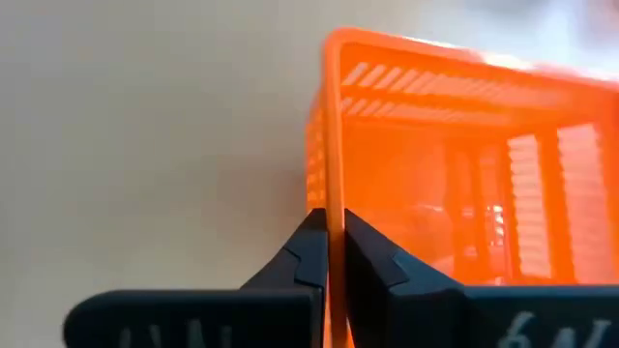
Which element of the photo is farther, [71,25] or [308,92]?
[308,92]

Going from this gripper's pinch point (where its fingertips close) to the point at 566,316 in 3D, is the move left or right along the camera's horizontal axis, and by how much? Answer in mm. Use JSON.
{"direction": "right", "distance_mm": 19}

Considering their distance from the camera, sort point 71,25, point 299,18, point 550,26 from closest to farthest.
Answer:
point 71,25
point 299,18
point 550,26

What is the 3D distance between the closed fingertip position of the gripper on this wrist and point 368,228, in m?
0.02

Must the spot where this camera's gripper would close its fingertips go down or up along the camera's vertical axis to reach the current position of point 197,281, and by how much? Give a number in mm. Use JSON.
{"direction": "down", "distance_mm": 33}

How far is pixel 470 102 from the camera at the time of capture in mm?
163

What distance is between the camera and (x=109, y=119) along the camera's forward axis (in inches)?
5.49

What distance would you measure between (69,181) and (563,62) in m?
0.37

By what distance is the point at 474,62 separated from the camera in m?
0.13

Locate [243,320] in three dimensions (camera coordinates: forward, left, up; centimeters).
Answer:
(3.5, 0.7, -1.6)

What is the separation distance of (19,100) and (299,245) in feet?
0.44

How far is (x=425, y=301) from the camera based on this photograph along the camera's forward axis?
0.05 meters

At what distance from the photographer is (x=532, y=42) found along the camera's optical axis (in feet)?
0.85

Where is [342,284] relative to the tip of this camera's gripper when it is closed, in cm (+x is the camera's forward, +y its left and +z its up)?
(-2.2, 0.2, -1.1)

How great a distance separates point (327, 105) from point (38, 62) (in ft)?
0.41

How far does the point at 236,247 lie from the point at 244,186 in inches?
1.26

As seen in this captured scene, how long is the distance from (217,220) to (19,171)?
81 mm

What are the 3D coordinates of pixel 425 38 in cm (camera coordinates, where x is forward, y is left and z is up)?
(21.4, -7.8, 9.3)

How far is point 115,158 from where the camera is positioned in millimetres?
140

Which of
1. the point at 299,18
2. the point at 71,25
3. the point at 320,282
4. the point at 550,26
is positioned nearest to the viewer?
the point at 320,282

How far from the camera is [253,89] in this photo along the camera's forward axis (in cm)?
16.6

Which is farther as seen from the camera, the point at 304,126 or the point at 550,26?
the point at 550,26

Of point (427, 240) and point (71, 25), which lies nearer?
point (71, 25)

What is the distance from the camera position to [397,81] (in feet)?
0.46

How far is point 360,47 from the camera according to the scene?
0.11 meters

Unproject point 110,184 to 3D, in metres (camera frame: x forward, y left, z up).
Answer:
(0.140, 0.089, -0.004)

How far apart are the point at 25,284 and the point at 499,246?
23.9 centimetres
